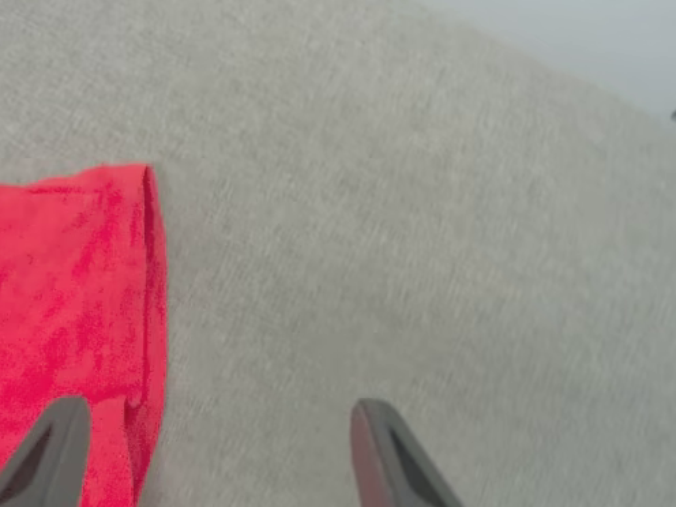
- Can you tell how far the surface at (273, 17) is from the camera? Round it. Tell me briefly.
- The surface at (273, 17) sits 12 inches from the camera.
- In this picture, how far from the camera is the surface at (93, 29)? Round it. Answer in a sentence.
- The estimated depth of the surface at (93, 29) from the camera is 11 inches.
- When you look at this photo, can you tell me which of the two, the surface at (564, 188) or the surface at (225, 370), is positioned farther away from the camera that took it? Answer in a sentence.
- Comparing how far the surface at (564, 188) and the surface at (225, 370) are from the camera, the farther is the surface at (564, 188).
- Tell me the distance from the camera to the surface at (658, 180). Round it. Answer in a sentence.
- By my estimate, the surface at (658, 180) is 13 inches from the camera.
